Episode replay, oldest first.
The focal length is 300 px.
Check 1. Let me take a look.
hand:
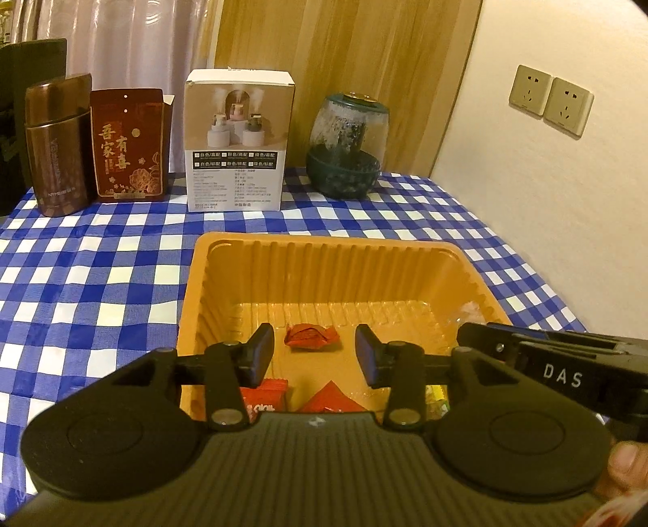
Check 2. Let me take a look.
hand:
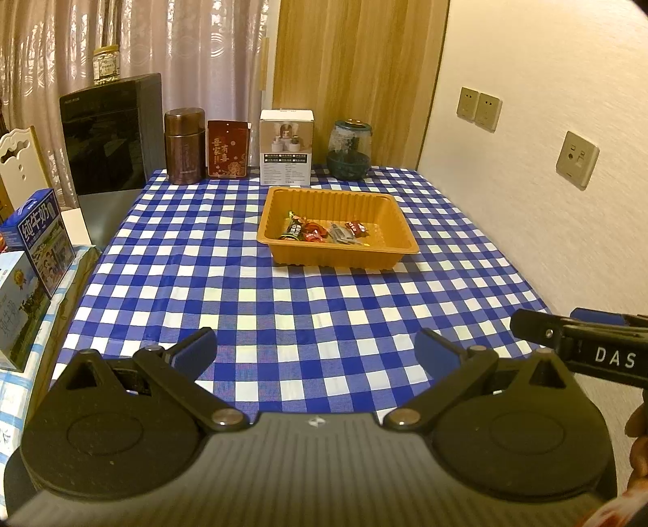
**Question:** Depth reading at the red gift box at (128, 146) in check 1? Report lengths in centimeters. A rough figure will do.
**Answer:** approximately 33cm

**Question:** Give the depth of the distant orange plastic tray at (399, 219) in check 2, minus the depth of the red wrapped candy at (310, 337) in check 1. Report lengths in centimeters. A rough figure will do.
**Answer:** 33cm

